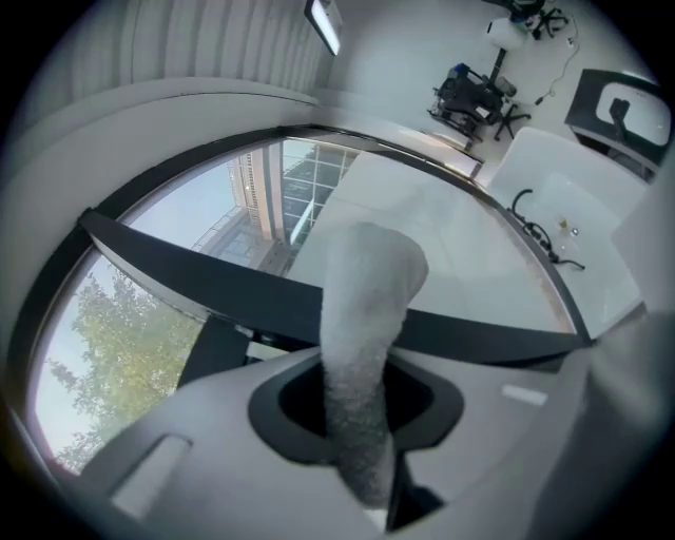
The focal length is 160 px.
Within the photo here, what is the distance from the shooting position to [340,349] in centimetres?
7.9

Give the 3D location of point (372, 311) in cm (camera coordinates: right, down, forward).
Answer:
(1.7, 2.5, 8.2)

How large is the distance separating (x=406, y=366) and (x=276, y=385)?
0.199 ft

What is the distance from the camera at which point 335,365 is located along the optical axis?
7.8cm

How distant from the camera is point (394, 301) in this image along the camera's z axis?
0.087 meters

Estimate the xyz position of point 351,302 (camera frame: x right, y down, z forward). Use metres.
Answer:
(0.005, 0.019, 0.084)

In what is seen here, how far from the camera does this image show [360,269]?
0.087 meters

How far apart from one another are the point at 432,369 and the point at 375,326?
0.116 feet

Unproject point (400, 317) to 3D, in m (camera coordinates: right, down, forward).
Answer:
(0.034, 0.030, 0.087)

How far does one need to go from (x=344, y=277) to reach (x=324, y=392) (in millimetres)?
72

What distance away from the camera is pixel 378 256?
0.089 meters

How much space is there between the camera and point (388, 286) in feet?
0.283

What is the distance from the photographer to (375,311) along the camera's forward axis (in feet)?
0.271

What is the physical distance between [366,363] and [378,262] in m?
0.056

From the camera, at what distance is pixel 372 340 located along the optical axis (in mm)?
79

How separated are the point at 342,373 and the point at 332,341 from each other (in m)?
0.019

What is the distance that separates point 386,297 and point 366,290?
12 millimetres

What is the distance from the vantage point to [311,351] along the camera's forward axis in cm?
8.5

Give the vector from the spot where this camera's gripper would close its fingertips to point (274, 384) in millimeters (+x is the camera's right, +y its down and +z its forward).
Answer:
(-36, -4, -56)
